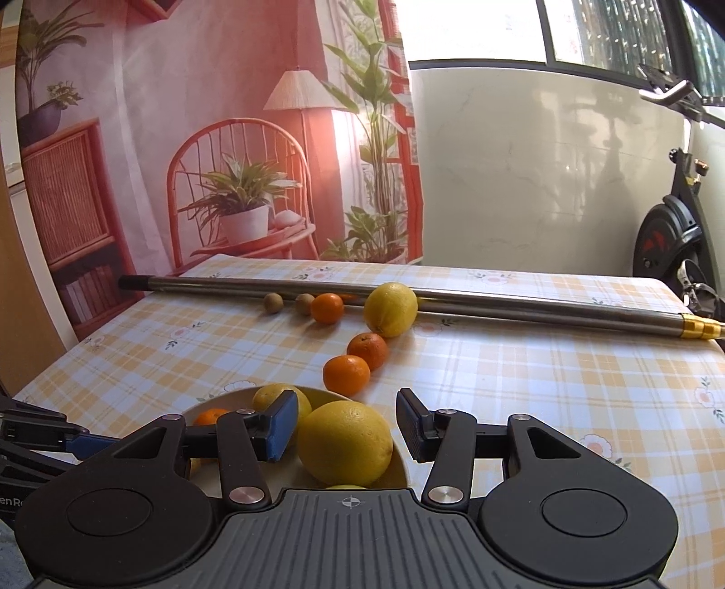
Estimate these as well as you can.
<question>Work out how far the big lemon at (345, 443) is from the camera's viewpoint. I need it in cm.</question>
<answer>18.2 cm.</answer>
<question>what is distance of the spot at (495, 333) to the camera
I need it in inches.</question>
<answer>13.4 in.</answer>
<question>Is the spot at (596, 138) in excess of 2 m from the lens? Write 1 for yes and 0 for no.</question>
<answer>0</answer>
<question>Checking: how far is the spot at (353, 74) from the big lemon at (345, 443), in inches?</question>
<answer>42.6 in.</answer>
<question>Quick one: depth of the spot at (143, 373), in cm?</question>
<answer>34.8 cm.</answer>
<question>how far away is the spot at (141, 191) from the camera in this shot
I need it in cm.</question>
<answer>64.1 cm.</answer>
